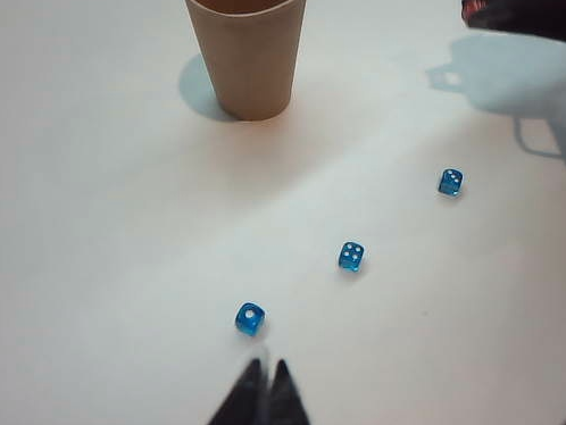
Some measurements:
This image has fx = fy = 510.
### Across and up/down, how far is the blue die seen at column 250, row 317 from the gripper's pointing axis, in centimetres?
Left by 2.5 cm, down by 10.6 cm.

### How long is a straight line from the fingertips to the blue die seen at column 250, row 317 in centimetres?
16.5 cm.

